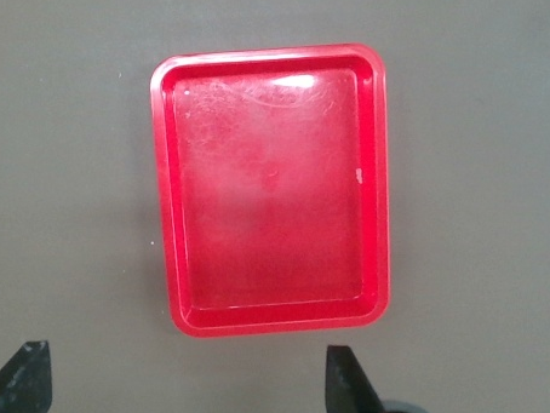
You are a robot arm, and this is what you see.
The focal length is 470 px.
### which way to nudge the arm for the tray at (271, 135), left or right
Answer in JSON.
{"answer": "right"}

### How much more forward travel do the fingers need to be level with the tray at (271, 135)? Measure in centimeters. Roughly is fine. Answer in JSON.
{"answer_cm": 40}

